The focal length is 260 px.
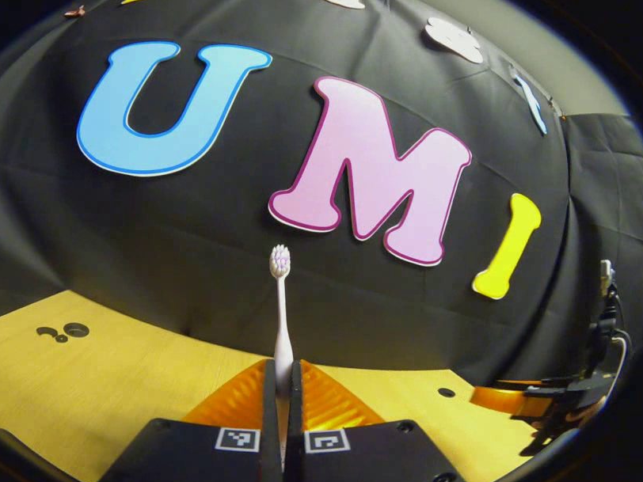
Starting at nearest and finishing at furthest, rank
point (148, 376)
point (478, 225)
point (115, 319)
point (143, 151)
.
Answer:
point (148, 376), point (143, 151), point (115, 319), point (478, 225)

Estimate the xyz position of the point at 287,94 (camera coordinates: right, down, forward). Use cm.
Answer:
(-4.5, -27.4, 35.1)

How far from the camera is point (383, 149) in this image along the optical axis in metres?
0.41

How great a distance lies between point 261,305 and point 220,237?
0.16 meters

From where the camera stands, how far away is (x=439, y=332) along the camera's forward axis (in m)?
0.56

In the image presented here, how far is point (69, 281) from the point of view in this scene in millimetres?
332

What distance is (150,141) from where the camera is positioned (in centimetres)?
30.6

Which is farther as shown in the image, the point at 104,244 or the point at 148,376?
the point at 104,244

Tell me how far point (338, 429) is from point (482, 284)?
634mm

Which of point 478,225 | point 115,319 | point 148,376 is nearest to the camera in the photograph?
point 148,376

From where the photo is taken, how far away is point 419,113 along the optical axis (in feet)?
1.36

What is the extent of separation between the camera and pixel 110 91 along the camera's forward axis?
247mm

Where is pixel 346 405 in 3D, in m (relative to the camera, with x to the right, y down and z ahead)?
(0.013, 0.073, 0.080)

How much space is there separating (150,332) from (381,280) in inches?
18.76

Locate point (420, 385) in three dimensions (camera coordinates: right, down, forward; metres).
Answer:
(0.269, 0.404, 0.511)

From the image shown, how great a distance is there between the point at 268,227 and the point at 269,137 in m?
0.17

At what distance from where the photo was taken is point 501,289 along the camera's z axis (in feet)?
1.88

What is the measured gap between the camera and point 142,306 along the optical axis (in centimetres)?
39.3

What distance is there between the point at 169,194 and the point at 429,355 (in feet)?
2.41

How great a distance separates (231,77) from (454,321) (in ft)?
2.52

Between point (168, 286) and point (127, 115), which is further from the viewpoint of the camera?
point (168, 286)

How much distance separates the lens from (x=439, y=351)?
586 millimetres

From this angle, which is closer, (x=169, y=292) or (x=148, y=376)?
(x=148, y=376)
